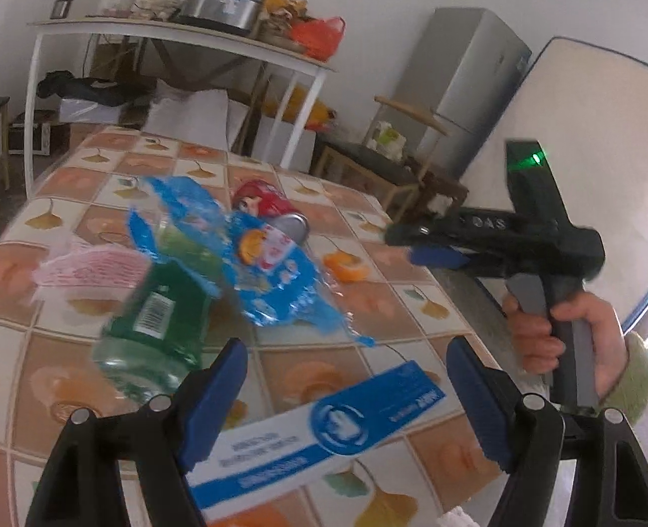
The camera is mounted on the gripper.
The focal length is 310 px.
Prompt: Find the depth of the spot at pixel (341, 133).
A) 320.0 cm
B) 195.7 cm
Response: B)

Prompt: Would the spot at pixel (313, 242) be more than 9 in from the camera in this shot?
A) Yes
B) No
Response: A)

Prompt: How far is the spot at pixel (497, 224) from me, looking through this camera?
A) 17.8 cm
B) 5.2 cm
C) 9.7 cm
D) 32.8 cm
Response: A)

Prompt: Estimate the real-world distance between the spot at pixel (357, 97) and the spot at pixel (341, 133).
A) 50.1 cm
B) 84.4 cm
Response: A)

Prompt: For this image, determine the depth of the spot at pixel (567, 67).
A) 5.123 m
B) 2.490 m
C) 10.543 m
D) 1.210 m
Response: D)

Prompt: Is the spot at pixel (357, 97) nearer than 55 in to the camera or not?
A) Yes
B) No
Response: B)

